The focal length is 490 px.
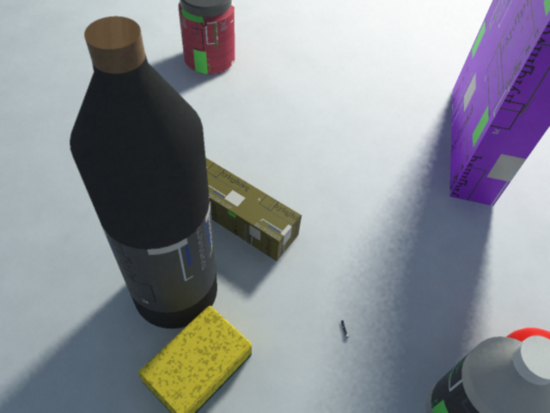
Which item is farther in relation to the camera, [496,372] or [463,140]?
[463,140]

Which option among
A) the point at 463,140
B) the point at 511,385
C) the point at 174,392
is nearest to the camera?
the point at 511,385

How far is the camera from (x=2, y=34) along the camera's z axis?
2.466 feet

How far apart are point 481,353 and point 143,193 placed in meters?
0.277

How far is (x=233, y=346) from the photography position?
0.456 meters

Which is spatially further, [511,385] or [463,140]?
[463,140]

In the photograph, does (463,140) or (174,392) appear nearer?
(174,392)

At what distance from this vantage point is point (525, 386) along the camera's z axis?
342 millimetres

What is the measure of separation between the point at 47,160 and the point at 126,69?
1.300 ft

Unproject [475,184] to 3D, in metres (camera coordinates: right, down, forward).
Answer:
(0.239, -0.026, 0.584)

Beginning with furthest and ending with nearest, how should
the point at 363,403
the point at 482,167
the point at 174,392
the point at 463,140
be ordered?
the point at 463,140
the point at 482,167
the point at 363,403
the point at 174,392

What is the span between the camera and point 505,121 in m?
0.503

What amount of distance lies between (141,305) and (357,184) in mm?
302

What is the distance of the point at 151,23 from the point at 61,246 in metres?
0.421

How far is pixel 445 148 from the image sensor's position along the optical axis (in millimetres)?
661

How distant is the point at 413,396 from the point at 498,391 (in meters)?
0.126

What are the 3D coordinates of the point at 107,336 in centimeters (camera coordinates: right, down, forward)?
(-16.5, 12.9, 48.5)

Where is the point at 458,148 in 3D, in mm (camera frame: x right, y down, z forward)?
(232, -73, 620)

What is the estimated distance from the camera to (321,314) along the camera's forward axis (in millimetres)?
511

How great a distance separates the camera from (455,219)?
591 millimetres

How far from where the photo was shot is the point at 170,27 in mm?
785

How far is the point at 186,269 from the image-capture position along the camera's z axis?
410mm

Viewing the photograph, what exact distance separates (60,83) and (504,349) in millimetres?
644
